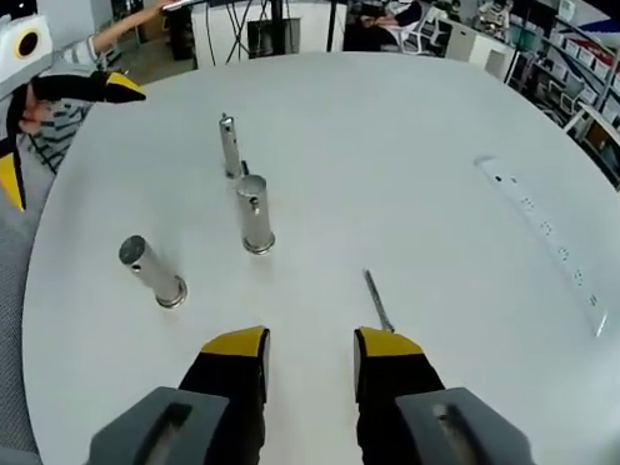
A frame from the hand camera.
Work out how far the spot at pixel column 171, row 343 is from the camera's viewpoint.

0.156m

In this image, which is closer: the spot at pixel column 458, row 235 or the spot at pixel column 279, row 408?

the spot at pixel column 279, row 408

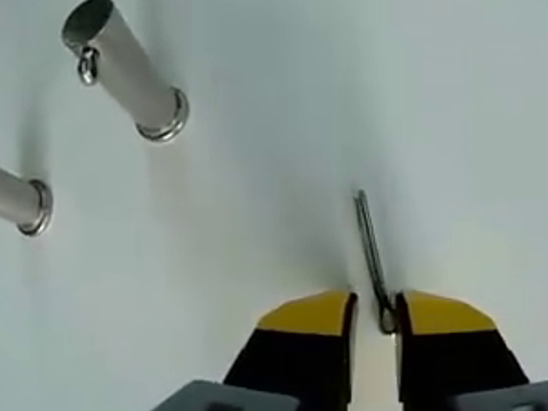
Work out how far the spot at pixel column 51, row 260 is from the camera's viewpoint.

0.153m

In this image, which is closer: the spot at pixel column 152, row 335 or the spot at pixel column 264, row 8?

the spot at pixel column 152, row 335

